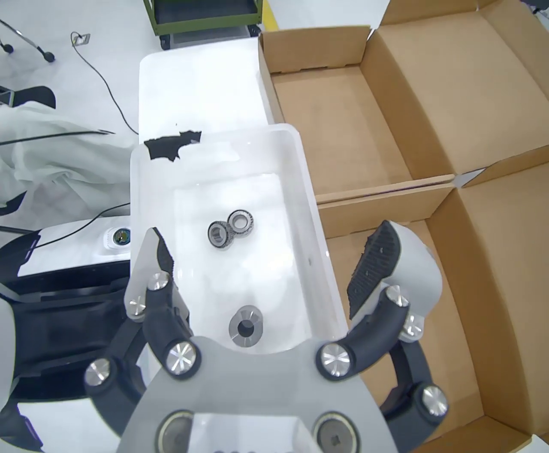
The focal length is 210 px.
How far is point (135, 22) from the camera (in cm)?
132.3
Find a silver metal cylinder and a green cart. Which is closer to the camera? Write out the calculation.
Silver metal cylinder: pixel (246, 324), depth ≈ 22.3 cm
Green cart: pixel (170, 16), depth ≈ 113.8 cm
Comparison: 22.3 < 113.8
Closer to the camera: silver metal cylinder
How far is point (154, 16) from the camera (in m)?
1.069
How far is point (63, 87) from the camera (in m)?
1.128
